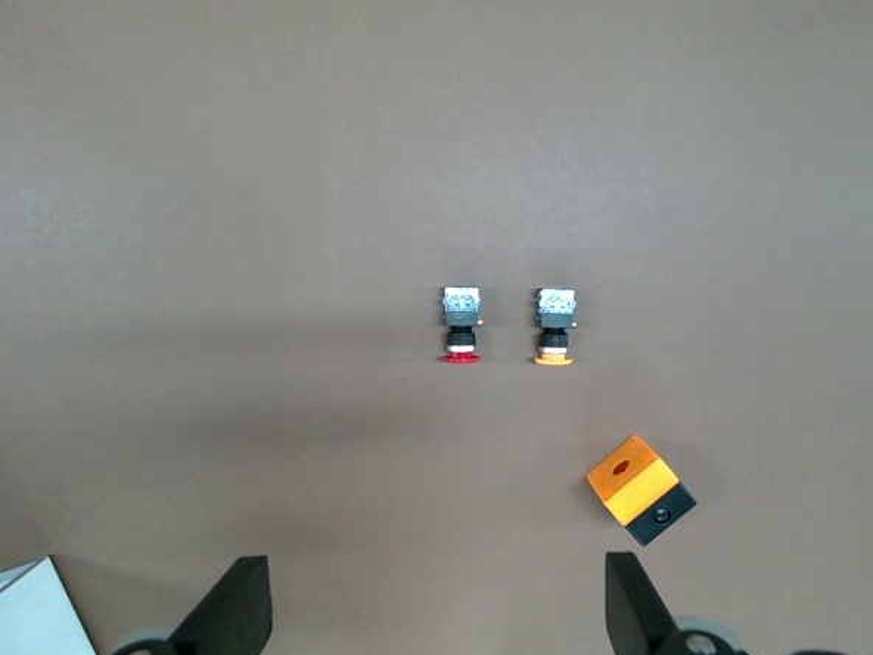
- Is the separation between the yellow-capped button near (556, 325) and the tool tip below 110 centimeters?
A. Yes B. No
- A
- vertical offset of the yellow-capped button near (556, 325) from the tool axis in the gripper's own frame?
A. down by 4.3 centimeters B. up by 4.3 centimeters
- B
